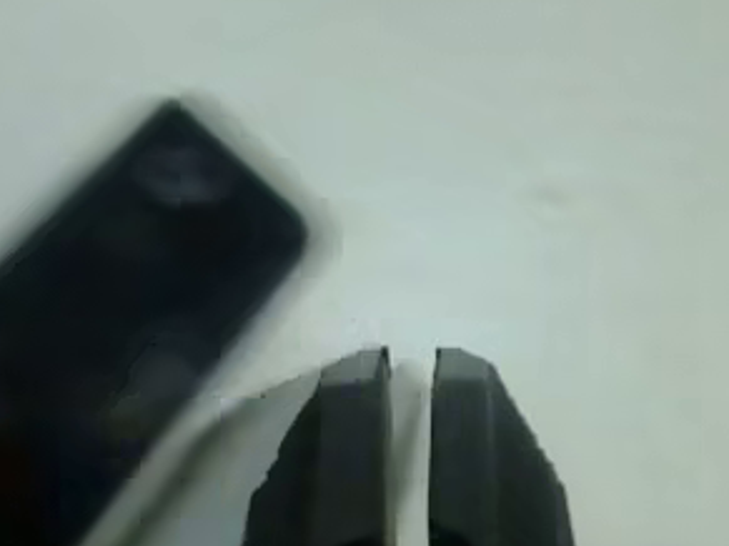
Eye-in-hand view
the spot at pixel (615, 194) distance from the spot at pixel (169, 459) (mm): 96
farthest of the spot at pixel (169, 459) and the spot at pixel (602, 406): spot at pixel (602, 406)
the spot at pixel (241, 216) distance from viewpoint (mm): 109
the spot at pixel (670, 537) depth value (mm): 128
